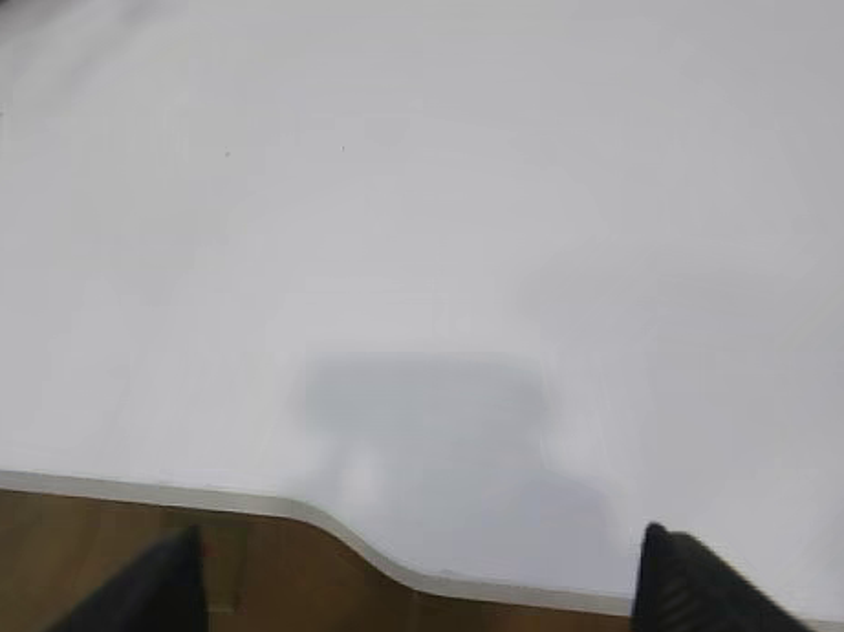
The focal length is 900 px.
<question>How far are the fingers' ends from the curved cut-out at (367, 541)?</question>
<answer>Close to 219 millimetres.</answer>
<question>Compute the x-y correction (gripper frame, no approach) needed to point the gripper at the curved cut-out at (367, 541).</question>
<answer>You'd move 16 millimetres to the left and 112 millimetres down.</answer>
